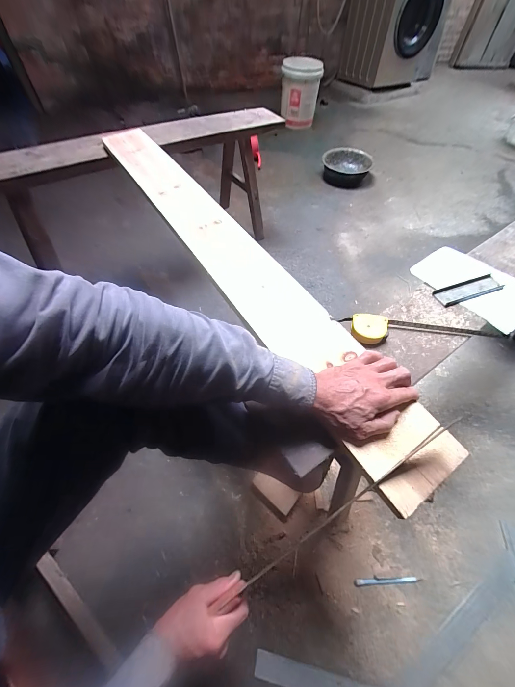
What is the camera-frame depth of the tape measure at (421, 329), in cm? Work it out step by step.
Edge pixels: (344, 318), (507, 336)
Actual size across the line of sight ≈ 28.5 cm
Apparent size = sqrt((507 - 344)^2 + (336 - 318)^2) = 164 px
Focal length ≈ 280 px
Depth = focal length * actual size / apparent size = 280 * 28.5 / 164 = 48.7 cm
